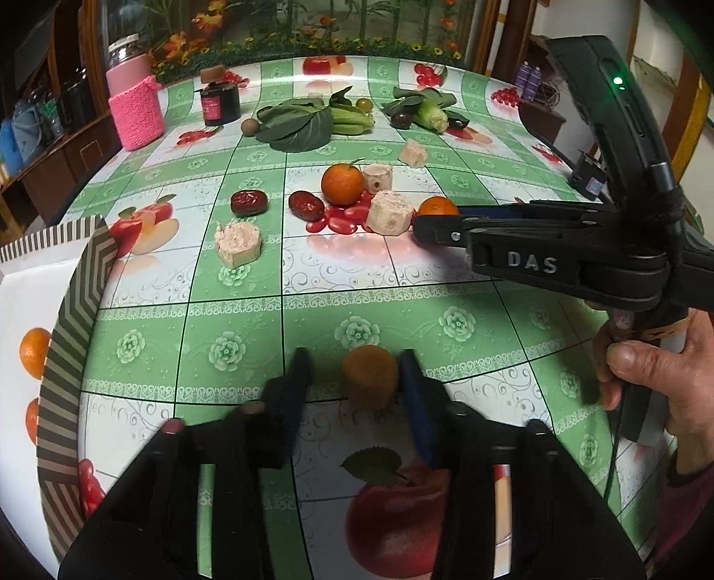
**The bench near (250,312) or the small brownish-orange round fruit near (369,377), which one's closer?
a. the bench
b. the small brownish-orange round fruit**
b

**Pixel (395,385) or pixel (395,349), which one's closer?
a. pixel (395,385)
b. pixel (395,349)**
a

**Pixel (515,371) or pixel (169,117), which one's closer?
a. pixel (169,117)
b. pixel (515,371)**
b

